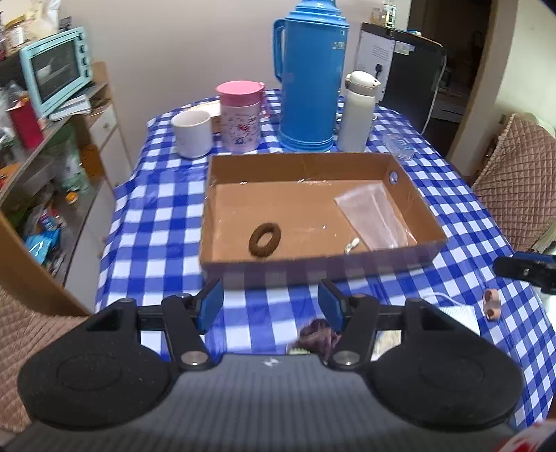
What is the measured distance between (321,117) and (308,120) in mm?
28

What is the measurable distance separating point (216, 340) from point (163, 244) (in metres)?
0.170

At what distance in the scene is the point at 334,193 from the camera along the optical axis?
17.94 inches

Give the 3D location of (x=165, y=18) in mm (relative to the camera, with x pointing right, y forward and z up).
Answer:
(-452, 799, 870)

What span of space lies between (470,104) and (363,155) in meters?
2.009

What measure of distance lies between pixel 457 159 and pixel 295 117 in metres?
2.095

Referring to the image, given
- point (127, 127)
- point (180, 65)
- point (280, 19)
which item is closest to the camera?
point (280, 19)

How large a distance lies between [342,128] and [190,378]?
566 millimetres

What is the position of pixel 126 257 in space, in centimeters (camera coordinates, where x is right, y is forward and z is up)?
(-21.8, 34.7, -5.6)

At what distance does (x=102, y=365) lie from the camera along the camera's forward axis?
0.049 meters

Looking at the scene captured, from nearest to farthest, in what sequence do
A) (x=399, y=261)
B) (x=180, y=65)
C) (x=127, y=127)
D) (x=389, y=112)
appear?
(x=399, y=261)
(x=389, y=112)
(x=180, y=65)
(x=127, y=127)

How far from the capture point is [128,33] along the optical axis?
2.611 feet

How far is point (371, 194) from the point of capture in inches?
16.30

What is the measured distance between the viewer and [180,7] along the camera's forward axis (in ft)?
2.538

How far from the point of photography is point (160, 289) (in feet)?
1.042

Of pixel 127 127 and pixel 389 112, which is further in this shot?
pixel 127 127

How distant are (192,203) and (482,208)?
63.8cm

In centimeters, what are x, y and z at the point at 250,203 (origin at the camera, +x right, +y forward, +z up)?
(-3.3, 43.2, 2.9)

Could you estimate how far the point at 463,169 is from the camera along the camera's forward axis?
5.784 feet

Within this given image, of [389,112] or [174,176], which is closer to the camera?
[174,176]

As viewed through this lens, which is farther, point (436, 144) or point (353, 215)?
point (436, 144)

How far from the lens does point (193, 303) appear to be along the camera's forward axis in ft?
0.322

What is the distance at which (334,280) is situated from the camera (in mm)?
336
